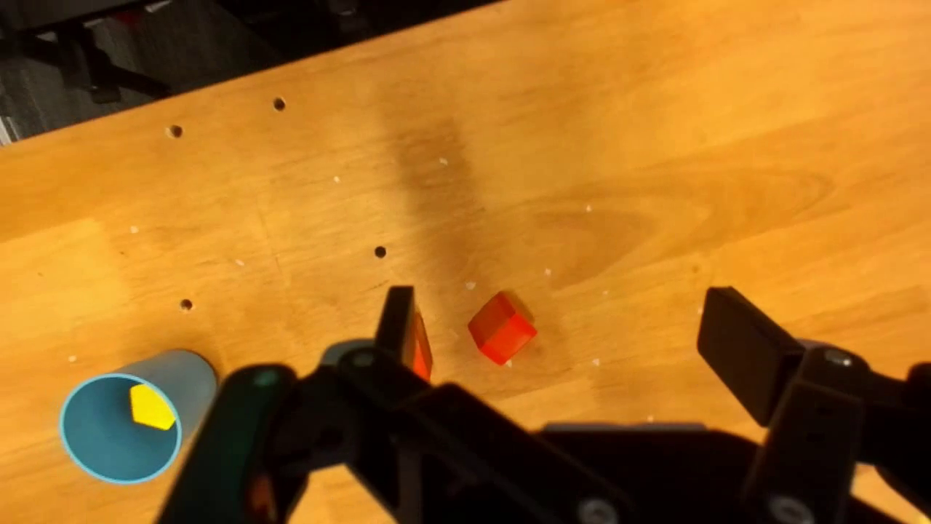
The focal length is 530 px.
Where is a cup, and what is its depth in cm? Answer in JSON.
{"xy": [190, 378], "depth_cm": 40.2}
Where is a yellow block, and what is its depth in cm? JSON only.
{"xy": [151, 409], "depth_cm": 40.7}
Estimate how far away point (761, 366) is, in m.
0.13
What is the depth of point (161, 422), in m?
0.41
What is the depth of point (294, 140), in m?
0.42
